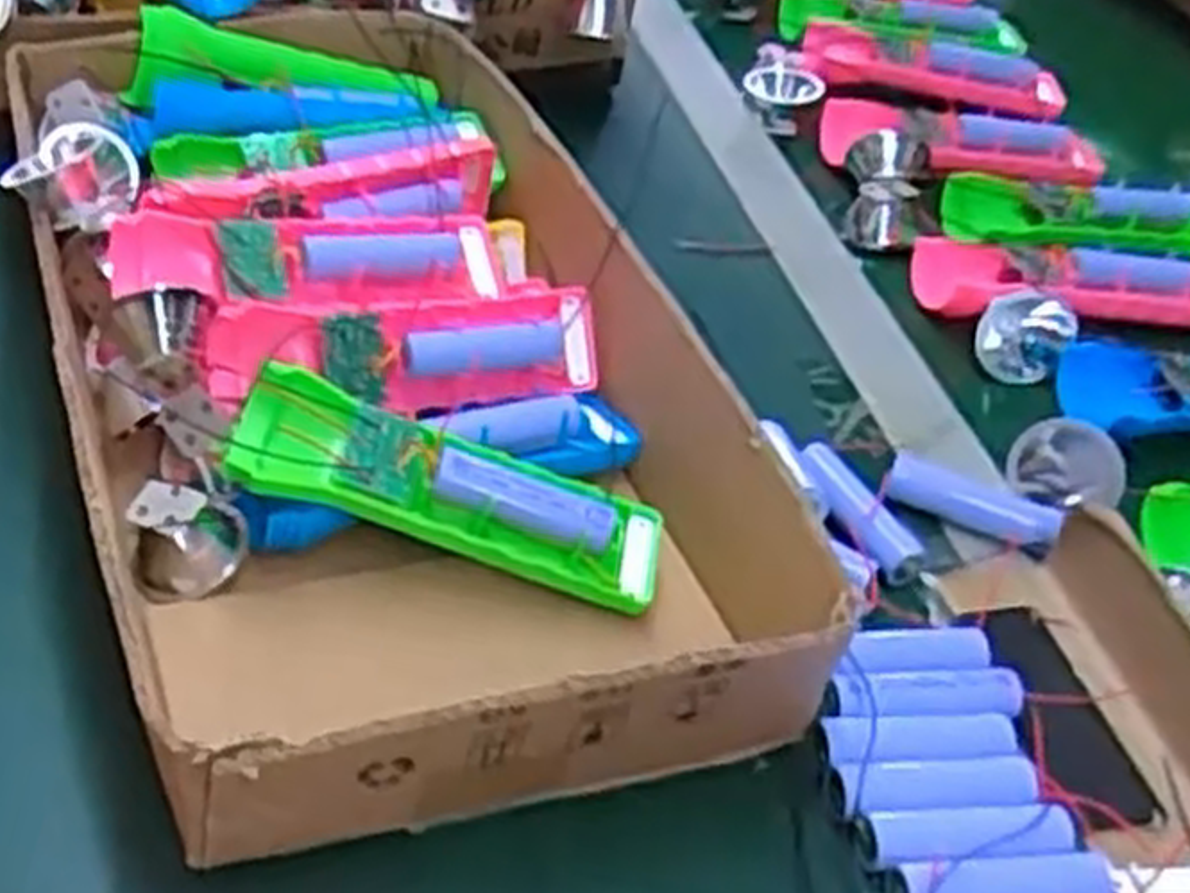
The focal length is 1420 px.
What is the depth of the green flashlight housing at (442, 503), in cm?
50.4
